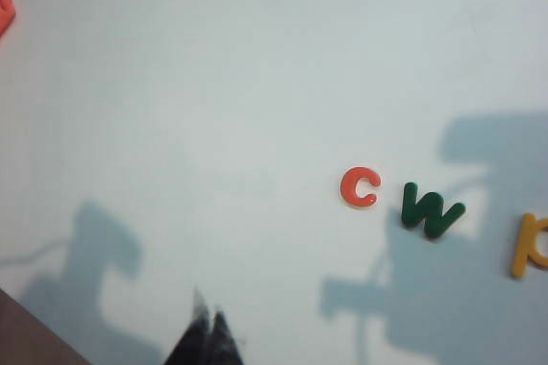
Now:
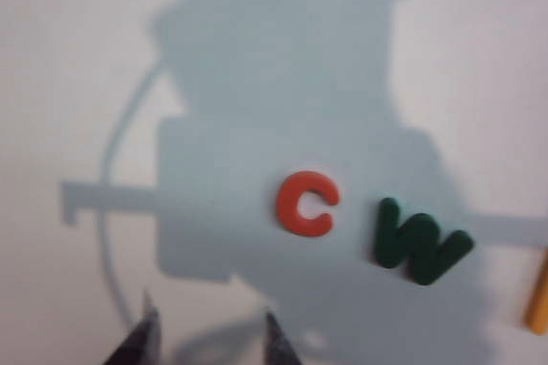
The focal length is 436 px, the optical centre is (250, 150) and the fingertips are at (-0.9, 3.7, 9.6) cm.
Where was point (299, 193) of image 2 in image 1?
[356, 181]
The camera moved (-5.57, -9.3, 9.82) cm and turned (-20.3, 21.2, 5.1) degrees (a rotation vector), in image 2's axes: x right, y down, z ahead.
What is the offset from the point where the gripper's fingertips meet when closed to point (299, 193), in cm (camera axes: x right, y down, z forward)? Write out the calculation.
In image 1: (356, 181)
Lens distortion: small
Without the rotation = (356, 181) rotated by (20.3, -21.2, -5.1) degrees = (187, 20)
Disparity in y = 20 − 193 = -173 px
Pixels from centre = 20 − 150 = -130 px
Depth = (focal length × move down − pixels from centre × move ahead) / disparity = (436 × (-9.3) − (-130) × 9.82) / (-173) = (-4054.8 − (-1276.6)) / (-173) = -2778.2 / (-173) = 16.1 cm
Right of the camera = (x − centre x) × depth / focal length = (299 − 250) × 16.1 / 436 = 1.8 cm
Down from the camera = (y − centre y) × depth / focal length = (193 − 150) × 16.1 / 436 = 1.6 cm
From the fingertips = (right, down, depth) − fingertips = (1.8, 1.6, 16.1) − (-0.9, 3.7, 9.6) = (2.7, -2.1, 6.5) cm
Would closing now pinch that exact spot? no
